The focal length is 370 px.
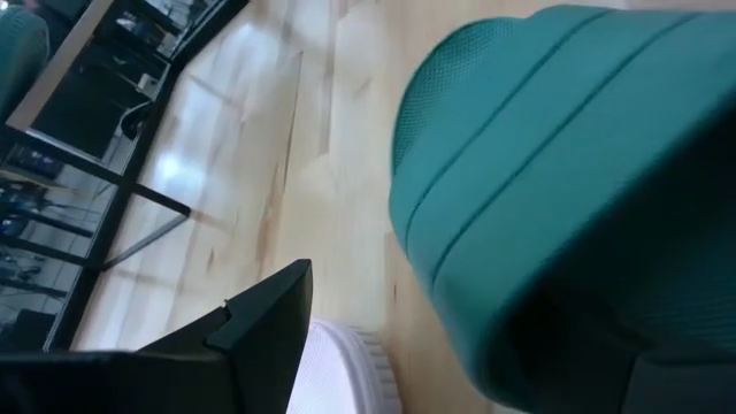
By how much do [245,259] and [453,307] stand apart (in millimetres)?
207

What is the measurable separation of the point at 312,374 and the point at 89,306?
44.1 centimetres

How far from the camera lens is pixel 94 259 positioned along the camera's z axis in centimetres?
47.6

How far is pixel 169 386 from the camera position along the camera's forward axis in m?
0.04

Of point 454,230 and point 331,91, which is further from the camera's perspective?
point 331,91

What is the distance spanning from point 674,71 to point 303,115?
26.5cm

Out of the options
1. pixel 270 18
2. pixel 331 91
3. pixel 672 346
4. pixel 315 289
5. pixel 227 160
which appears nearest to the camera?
pixel 672 346

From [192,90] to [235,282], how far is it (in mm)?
423

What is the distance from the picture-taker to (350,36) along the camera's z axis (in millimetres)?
314

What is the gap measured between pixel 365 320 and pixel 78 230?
359.1 cm

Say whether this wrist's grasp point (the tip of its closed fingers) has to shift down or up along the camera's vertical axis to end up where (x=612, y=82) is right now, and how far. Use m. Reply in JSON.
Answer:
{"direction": "up", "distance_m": 0.049}

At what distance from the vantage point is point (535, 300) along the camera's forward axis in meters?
0.08

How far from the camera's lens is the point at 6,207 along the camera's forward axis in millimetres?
2529

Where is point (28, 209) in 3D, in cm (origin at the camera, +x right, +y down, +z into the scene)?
(-243.4, -0.6, 261.2)

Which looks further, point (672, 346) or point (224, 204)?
point (224, 204)

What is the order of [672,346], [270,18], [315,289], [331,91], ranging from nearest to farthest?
[672,346] < [315,289] < [331,91] < [270,18]

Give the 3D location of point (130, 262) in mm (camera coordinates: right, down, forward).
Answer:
(-273, 59, 419)

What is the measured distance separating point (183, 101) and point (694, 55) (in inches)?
24.90

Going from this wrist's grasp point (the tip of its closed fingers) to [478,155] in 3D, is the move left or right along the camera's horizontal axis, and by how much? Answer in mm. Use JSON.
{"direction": "right", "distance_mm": 20}

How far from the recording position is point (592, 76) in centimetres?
8.9

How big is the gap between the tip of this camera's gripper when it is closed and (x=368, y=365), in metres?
0.05

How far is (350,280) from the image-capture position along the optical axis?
0.20 meters

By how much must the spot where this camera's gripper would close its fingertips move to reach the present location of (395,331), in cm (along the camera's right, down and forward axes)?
(0.0, 3.5, 5.7)

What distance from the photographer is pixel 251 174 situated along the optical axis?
32.1 centimetres

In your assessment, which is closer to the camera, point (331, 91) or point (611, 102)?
point (611, 102)

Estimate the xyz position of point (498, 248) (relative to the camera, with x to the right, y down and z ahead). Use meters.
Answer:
(0.030, 0.009, 0.089)

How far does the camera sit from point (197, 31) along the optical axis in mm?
646
